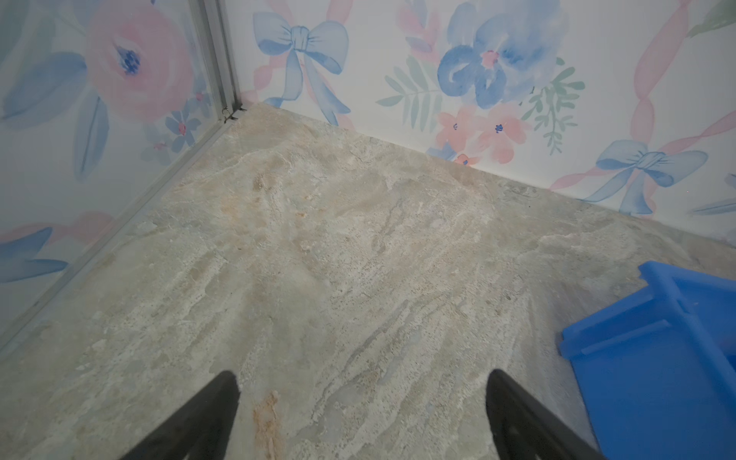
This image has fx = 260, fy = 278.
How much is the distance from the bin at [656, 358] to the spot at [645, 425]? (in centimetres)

about 4.7 centimetres

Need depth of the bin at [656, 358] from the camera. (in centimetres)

about 19.2 centimetres

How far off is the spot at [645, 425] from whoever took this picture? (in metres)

about 0.192 metres

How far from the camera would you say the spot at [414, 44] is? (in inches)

about 14.3 inches

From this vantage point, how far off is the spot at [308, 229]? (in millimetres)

about 307 millimetres

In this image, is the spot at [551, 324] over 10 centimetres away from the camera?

yes

